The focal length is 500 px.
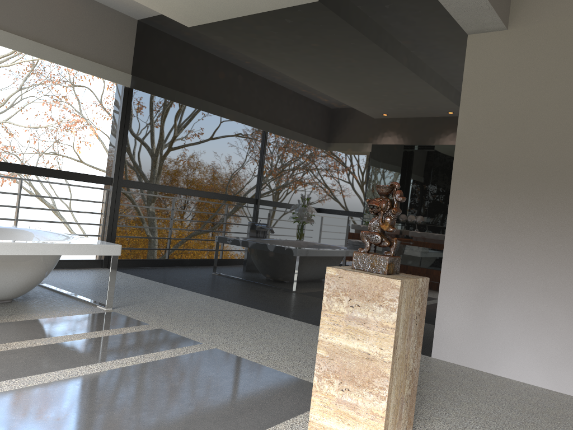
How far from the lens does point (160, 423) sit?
6.51 feet

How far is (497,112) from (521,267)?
1054 mm

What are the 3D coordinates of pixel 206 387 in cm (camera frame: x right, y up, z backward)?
(-39, -87, -244)

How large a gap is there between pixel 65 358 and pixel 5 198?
4.56m

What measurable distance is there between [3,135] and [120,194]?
1.94 metres

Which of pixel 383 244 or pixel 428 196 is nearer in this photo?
pixel 383 244

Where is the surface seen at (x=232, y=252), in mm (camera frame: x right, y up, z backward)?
(-517, -404, -4748)

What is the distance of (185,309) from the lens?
414 centimetres

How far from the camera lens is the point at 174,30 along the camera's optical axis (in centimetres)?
552

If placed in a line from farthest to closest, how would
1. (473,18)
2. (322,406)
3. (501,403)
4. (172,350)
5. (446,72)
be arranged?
(446,72) → (473,18) → (172,350) → (501,403) → (322,406)

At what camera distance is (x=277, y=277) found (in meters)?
4.40

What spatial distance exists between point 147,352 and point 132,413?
0.85m

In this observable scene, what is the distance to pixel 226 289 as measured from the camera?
476 cm

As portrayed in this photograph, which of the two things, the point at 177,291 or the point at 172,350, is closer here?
the point at 172,350

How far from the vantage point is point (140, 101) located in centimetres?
580

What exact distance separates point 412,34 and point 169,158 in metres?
2.86

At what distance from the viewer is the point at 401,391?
193 centimetres

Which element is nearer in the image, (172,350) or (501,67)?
(172,350)

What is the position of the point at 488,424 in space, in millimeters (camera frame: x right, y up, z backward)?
(970, -1029, -2380)

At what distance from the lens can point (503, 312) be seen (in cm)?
326

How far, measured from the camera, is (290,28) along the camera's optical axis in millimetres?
4530

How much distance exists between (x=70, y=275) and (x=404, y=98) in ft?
12.3

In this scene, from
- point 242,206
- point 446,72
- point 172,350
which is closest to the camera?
point 172,350
